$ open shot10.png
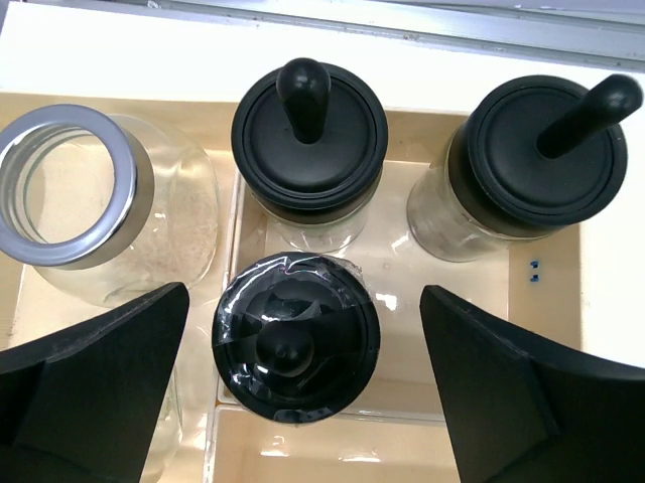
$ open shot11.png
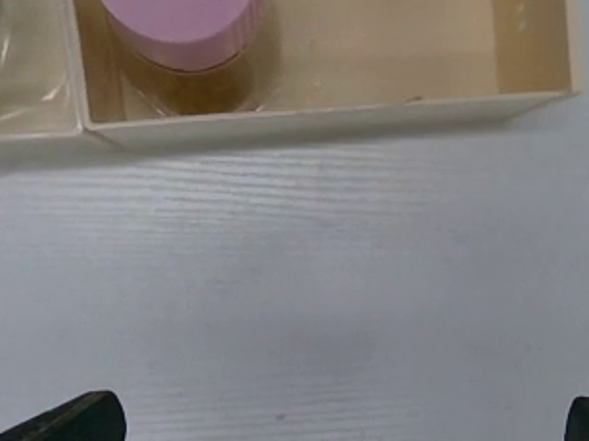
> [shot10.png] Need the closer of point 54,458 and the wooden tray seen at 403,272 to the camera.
point 54,458
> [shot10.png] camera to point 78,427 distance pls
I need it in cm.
9 cm
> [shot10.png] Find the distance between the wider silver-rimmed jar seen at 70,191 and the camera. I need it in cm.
26 cm
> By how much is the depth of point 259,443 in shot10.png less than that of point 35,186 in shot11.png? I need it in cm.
8 cm
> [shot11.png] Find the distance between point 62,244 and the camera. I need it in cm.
32 cm
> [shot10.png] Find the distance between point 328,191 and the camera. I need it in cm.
15 cm
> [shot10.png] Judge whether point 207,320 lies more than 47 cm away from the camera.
nope
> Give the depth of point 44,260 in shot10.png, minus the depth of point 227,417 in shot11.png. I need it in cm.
-17 cm
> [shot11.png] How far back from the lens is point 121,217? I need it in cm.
32 cm
